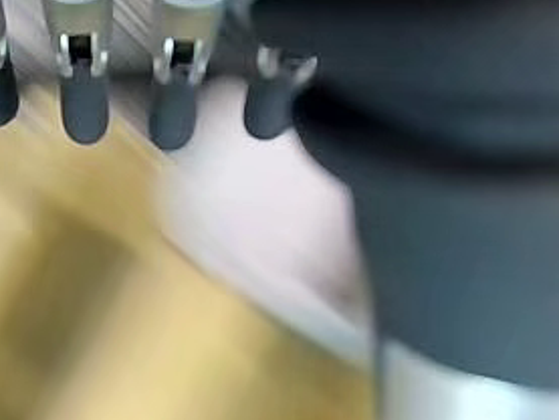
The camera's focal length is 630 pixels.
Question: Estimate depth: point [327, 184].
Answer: Approximately 12.5 in.

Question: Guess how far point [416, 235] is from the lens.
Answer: Maybe 2.6 in.

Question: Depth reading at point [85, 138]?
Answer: 6.9 in.

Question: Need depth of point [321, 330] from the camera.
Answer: About 12.6 in.

